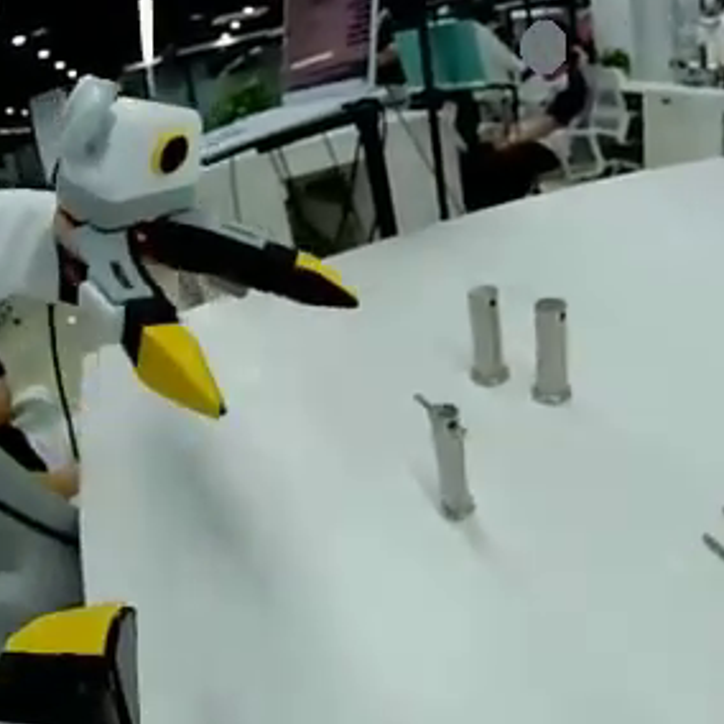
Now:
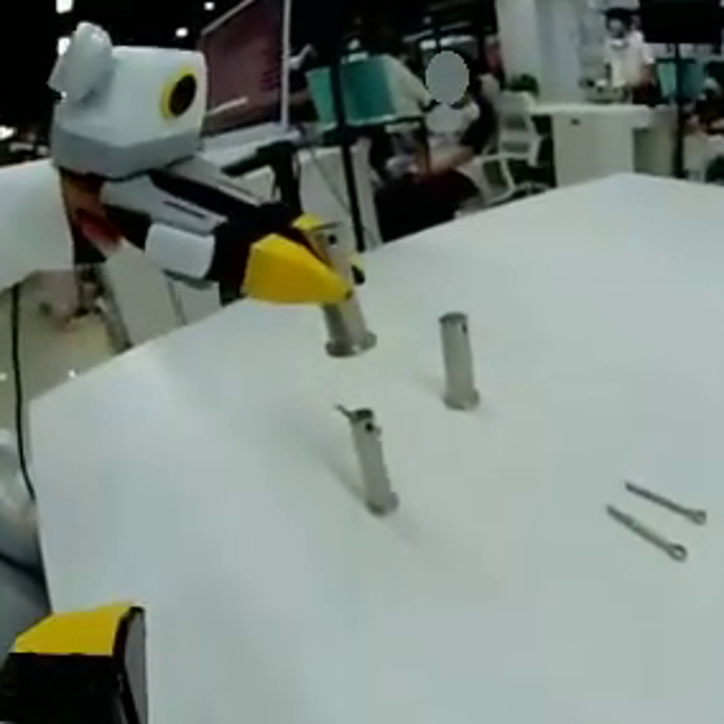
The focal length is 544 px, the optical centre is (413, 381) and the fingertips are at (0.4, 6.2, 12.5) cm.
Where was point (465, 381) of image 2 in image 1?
[557, 374]
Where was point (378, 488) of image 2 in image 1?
[455, 490]
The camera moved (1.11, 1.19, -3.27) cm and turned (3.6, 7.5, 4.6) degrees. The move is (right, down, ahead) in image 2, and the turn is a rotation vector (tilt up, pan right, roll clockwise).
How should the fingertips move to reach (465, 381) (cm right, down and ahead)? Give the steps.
Same point in image 1: (557, 374)
Lens distortion: too large to triangulate
Estimated depth ≈ 37.0 cm
Right of the camera = (x - centre x) * depth / focal length = (465 - 413) * 37.0 / 544 = 3.5 cm
Down from the camera = (y - centre y) * depth / focal length = (381 - 381) * 37.0 / 544 = 0.0 cm
From the fingertips = (right, down, depth) - fingertips = (3.5, 0.0, 37.0) - (0.4, 6.2, 12.5) = (3.1, -6.2, 24.5) cm
Would the fingertips close on that exact spot? no
